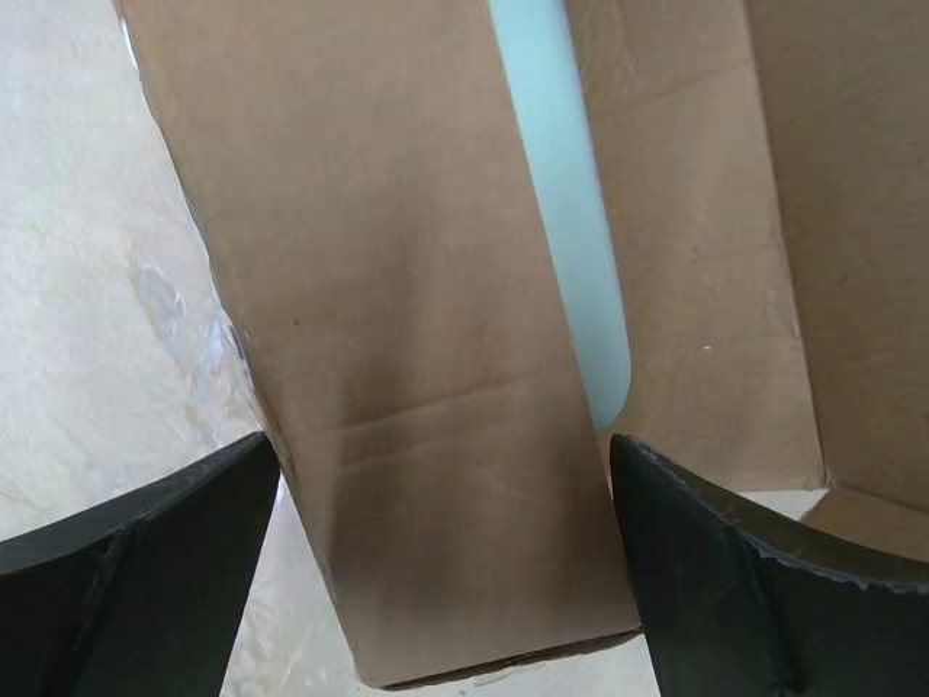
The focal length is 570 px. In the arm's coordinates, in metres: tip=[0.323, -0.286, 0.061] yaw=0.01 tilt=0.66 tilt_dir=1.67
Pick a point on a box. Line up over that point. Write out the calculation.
Box: at (343, 134)
Spot straight below the gripper: (442, 446)
Offset right in the picture ≈ -0.015 m
Offset up in the picture ≈ 0.072 m
Picture right, in the arm's axes = (cos(yaw), sin(yaw)) = (cos(0.01), sin(0.01)) = (1.000, 0.010)
Picture up, in the arm's axes = (-sin(yaw), cos(yaw)) = (-0.010, 1.000)
Move = offset right × picture right + offset up × picture up = -0.015 × (1.000, 0.010) + 0.072 × (-0.010, 1.000) = (-0.016, 0.072) m
New position = tip + move = (0.323, -0.286) + (-0.016, 0.072) = (0.307, -0.214) m
Distance to move = √((-0.016)² + 0.072²) = 0.074 m
Lined up before the move (within 0.02 m)? 0.074 ≥ 0.02, so no
